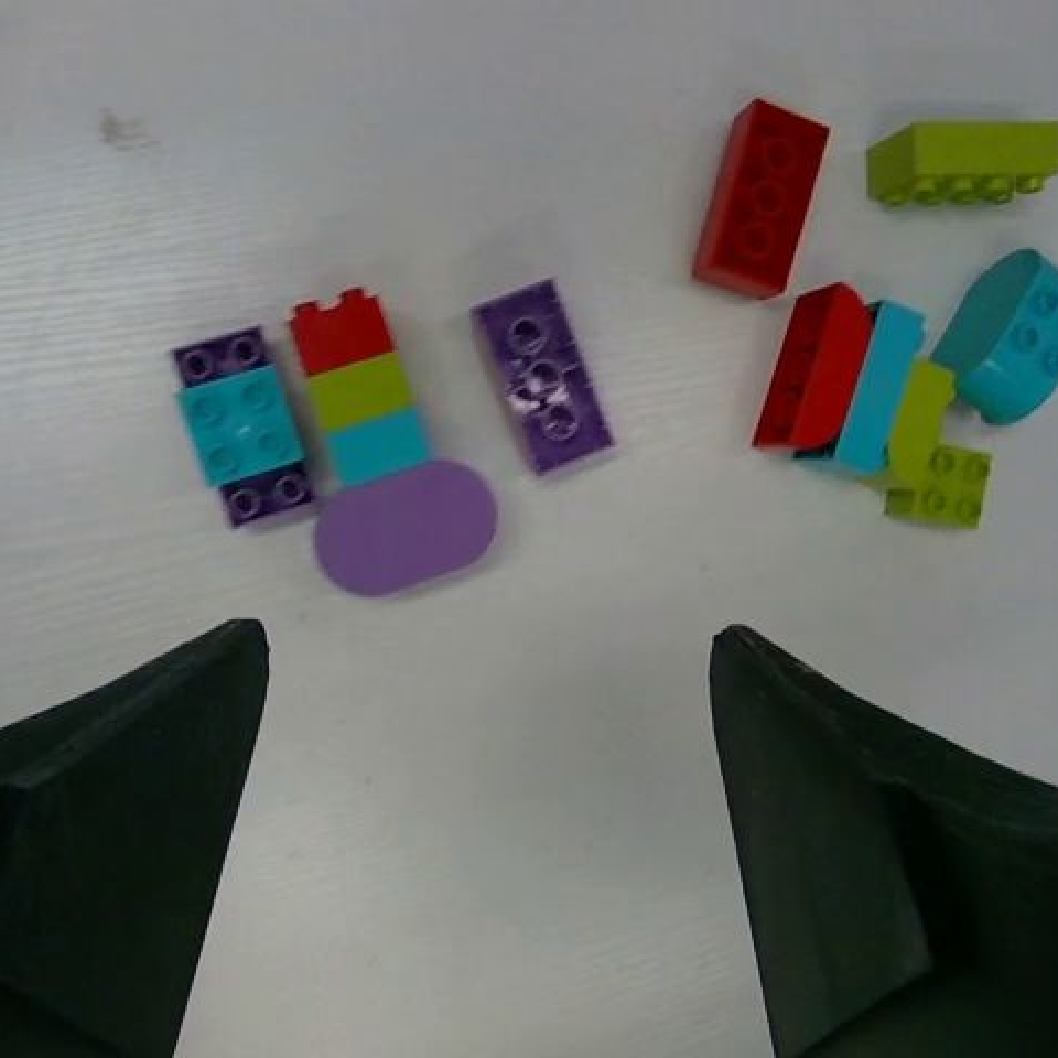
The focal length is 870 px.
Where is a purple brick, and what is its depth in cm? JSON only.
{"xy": [549, 395], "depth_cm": 30.7}
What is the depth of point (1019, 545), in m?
0.372
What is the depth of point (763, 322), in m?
0.339
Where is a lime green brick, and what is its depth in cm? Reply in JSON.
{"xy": [959, 164], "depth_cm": 31.7}
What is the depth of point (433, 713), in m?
0.329
